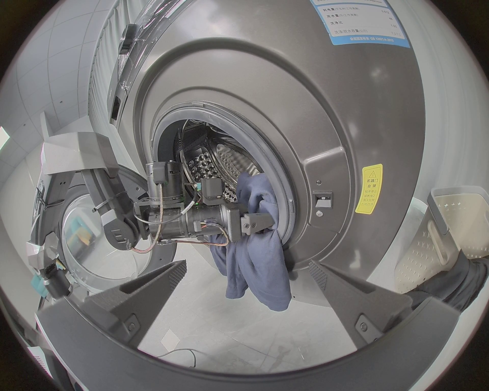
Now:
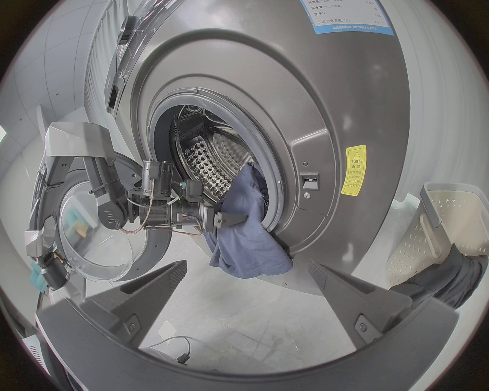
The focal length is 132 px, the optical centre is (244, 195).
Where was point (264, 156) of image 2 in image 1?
[275, 175]
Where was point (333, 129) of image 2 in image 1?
[348, 146]
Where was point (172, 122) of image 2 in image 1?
[176, 135]
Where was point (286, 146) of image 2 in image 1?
[299, 165]
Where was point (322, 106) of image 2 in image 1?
[339, 124]
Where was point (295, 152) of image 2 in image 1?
[309, 171]
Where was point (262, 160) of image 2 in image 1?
[273, 178]
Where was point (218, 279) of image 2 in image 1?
[224, 291]
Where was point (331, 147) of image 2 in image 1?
[346, 165]
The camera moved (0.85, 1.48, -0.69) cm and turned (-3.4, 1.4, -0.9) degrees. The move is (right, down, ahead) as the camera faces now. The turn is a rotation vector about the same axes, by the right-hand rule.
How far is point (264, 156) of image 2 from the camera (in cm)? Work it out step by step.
Same point in image 1: (275, 175)
Lens distortion: small
With the camera's turn undone = (275, 175) rotated by (3.4, -1.4, 0.9) degrees = (272, 168)
Parallax in y = 168 - 156 = 12 px
Pixels from centre = 168 - 195 = -27 px
Depth = (focal length * move down - pixels from centre * move ahead) / parallax = (132 * 1.48 - (-27) * (-0.69)) / 12 = (195.36 - 18.63) / 12 = 176.73 / 12 = 14.7 cm
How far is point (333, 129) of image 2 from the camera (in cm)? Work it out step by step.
Same point in image 1: (348, 146)
Lens distortion: too large to triangulate
Depth ≈ 9.5 cm
